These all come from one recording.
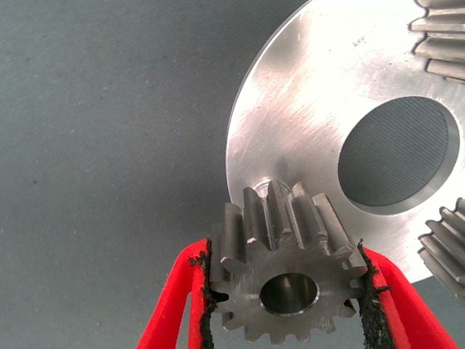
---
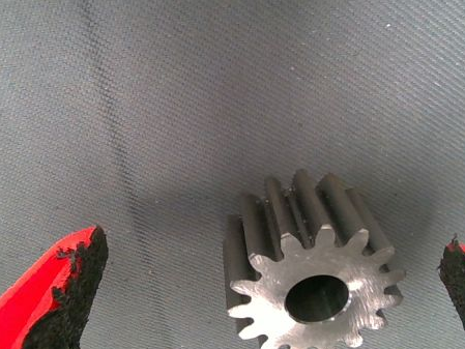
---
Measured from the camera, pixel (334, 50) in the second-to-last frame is eleven centimetres away.
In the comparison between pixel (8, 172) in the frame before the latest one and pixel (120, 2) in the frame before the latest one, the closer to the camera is pixel (120, 2) in the frame before the latest one.
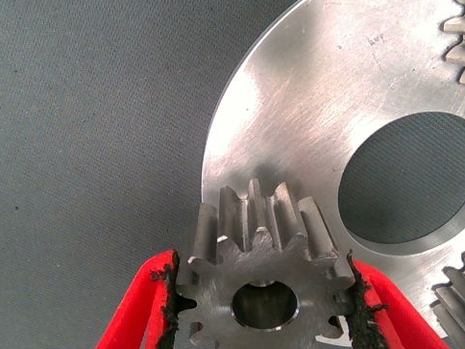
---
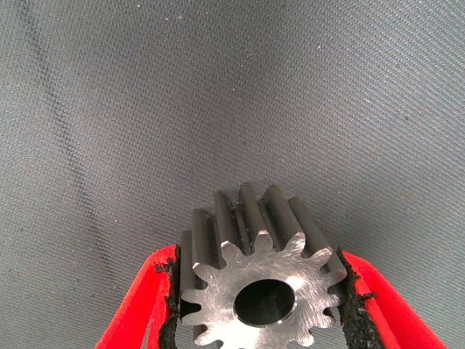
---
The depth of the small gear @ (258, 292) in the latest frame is nine centimetres.
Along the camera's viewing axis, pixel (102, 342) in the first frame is seventeen centimetres out.
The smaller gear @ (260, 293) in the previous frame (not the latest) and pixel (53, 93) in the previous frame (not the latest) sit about nine centimetres from each other.
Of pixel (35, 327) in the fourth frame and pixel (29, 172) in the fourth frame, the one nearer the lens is pixel (29, 172) in the fourth frame.
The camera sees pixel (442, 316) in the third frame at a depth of thirteen centimetres.
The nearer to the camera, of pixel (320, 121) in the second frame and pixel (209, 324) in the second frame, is pixel (320, 121) in the second frame.
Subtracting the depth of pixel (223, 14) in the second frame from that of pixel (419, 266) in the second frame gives four centimetres.
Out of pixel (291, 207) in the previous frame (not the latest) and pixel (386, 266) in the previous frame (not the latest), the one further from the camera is pixel (386, 266) in the previous frame (not the latest).
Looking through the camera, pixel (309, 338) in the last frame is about nine centimetres away.
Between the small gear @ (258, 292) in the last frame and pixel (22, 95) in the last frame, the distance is eight centimetres.
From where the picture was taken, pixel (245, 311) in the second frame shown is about nine centimetres away.
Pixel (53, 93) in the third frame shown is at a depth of twelve centimetres.
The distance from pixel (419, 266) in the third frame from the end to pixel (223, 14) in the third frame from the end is ten centimetres.
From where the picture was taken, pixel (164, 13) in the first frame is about eleven centimetres away.
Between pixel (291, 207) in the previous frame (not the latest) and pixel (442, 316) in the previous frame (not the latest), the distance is eight centimetres.
